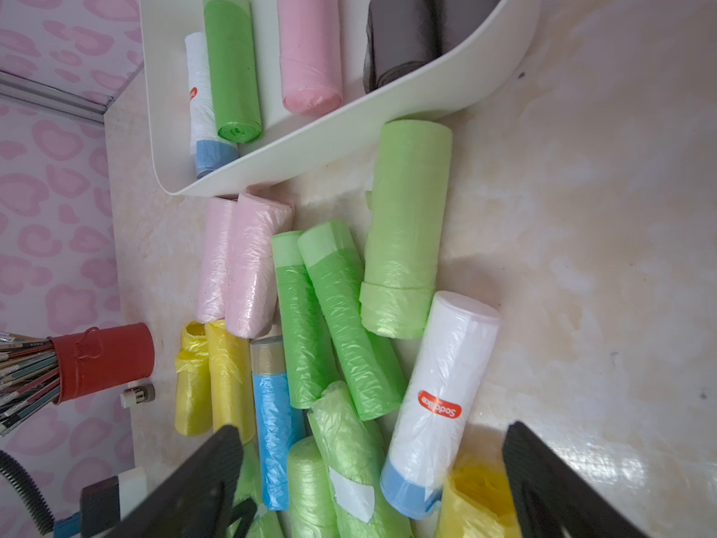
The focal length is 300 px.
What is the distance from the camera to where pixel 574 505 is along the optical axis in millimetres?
62

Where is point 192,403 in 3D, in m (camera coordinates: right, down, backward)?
(-0.201, 0.153, -0.371)

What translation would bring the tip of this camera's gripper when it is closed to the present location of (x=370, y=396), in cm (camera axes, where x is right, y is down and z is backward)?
(0.6, 3.7, -12.7)

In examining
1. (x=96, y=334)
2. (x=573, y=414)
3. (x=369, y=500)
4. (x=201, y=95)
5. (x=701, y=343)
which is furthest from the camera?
(x=96, y=334)

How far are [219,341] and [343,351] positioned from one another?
0.556 feet

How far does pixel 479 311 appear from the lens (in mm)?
188

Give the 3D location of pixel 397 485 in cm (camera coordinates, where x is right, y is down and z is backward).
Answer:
(2.8, 14.2, -21.0)

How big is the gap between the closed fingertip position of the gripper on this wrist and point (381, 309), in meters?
0.114

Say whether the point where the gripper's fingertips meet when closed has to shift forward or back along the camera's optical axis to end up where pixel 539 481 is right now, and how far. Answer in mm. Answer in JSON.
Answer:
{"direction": "back", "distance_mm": 21}

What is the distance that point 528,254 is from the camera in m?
0.196

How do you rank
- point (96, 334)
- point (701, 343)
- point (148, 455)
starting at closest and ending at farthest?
point (701, 343)
point (96, 334)
point (148, 455)

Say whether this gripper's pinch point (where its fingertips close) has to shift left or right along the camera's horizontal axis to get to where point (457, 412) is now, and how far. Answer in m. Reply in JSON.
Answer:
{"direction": "right", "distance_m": 0.061}

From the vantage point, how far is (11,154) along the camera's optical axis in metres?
0.565

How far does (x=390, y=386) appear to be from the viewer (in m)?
0.224

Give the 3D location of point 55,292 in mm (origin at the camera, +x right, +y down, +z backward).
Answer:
(-583, 43, -596)

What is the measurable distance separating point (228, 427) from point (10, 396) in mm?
503

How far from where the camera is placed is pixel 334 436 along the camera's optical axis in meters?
0.232

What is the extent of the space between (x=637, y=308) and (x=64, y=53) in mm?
815

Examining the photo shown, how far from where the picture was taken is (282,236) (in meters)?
0.274

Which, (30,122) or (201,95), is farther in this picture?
(30,122)

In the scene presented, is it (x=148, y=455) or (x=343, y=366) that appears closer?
(x=343, y=366)

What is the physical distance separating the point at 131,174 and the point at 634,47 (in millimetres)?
681

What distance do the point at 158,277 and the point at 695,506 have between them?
0.628 metres

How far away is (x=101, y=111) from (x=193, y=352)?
0.606 m

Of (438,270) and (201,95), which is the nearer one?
(438,270)

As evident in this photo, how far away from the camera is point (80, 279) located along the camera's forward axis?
62.5 centimetres

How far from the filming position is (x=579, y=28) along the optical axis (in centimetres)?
17.6
